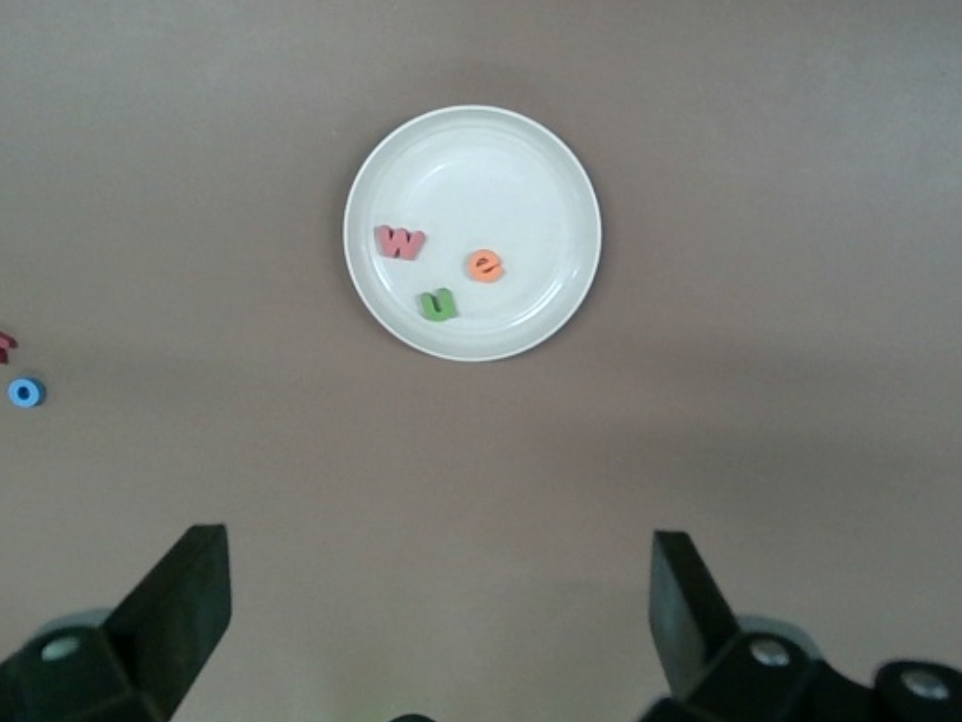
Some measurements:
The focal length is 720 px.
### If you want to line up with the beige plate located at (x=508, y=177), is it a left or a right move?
right

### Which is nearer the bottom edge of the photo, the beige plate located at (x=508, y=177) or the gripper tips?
the gripper tips

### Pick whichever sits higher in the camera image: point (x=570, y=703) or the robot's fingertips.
the robot's fingertips

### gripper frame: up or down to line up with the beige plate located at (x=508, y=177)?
up

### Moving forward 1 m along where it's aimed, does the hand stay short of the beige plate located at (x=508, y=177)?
no

